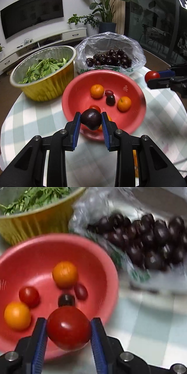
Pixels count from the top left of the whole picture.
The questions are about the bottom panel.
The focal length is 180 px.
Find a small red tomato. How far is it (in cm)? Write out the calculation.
Pixel: (28, 296)
Edges: (20, 289), (39, 303)
Size in the image = sqrt((39 - 20)^2 + (303 - 289)^2) = 24 px
True size: about 3.5 cm
Depth = focal length * true size / size in the image = 180 * 3.5 / 24 = 26.2 cm
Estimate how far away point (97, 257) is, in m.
0.246
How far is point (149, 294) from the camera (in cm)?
25.6
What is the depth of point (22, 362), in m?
0.078
